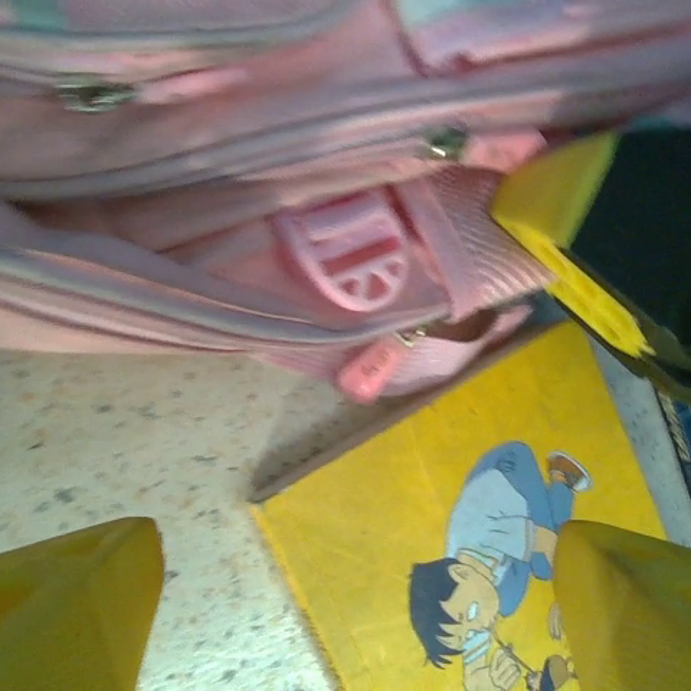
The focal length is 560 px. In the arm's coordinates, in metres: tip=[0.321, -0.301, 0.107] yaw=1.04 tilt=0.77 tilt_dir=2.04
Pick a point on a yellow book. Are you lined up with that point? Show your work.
Yellow book: pixel (413, 546)
Going straight down, the gripper lands at: (218, 493)
Error right in the image ≈ 0.063 m
Error up in the image ≈ -0.018 m
Image right, in the arm's axes = (cos(yaw), sin(yaw)) = (cos(1.04), sin(1.04)) = (0.506, 0.862)
Image up, in the arm's axes = (-sin(yaw), cos(yaw)) = (-0.862, 0.506)
Move = error right × image right + error up × image up = 0.063 × (0.506, 0.862) + (-0.018) × (-0.862, 0.506) = (0.047, 0.045) m
Target = tip + move = (0.321, -0.301) + (0.047, 0.045) = (0.368, -0.256) m
Distance to move = √(0.047² + 0.045²) = 0.065 m
Lined up (within 0.02 m)? 0.065 ≥ 0.02, so no
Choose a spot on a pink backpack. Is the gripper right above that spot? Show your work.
Pink backpack: pixel (334, 176)
Going straight down, the gripper lands at: (218, 493)
Error right in the image ≈ 0.015 m
Error up in the image ≈ 0.087 m
Image right, in the arm's axes = (cos(yaw), sin(yaw)) = (cos(1.04), sin(1.04)) = (0.506, 0.862)
Image up, in the arm's axes = (-sin(yaw), cos(yaw)) = (-0.862, 0.506)
Move = error right × image right + error up × image up = 0.015 × (0.506, 0.862) + 0.087 × (-0.862, 0.506) = (-0.067, 0.057) m
Target = tip + move = (0.321, -0.301) + (-0.067, 0.057) = (0.254, -0.244) m
Distance to move = √((-0.067)² + 0.057²) = 0.088 m
Lined up (within 0.02 m)? 0.088 ≥ 0.02, so no
